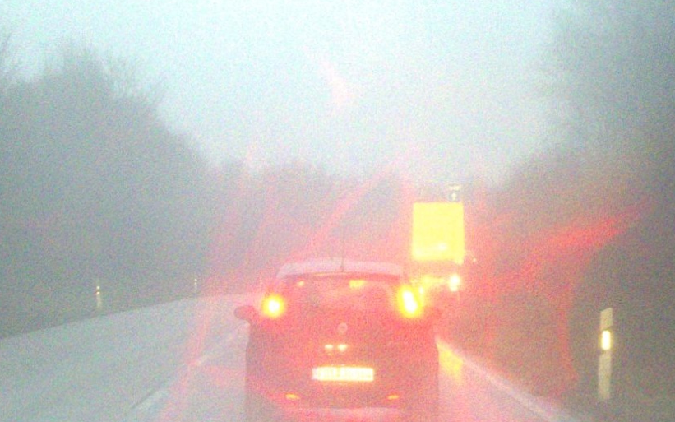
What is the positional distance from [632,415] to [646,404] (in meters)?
0.21

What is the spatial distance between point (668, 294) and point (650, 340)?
507 millimetres

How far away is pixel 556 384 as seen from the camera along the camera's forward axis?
2899cm

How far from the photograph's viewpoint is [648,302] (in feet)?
95.1

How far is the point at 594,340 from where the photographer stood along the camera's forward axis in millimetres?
29102

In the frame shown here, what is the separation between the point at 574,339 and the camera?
2914 centimetres

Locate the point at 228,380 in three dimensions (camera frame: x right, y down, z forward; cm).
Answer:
(-90, 138, 2309)

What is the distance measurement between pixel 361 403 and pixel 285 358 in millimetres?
716

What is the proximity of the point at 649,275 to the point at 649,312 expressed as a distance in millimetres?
412

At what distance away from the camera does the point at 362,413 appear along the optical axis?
23.0 m

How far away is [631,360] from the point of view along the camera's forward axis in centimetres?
2902

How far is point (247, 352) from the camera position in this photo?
22909 mm

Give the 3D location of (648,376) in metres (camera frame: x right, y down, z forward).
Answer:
(3.21, 1.70, 29.10)

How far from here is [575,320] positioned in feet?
95.0

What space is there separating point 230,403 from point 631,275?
7.43 metres

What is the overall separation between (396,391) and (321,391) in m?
0.61

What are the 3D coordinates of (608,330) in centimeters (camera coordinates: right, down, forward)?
(280, 122, 2904)

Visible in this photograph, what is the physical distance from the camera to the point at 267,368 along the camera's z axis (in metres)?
23.0
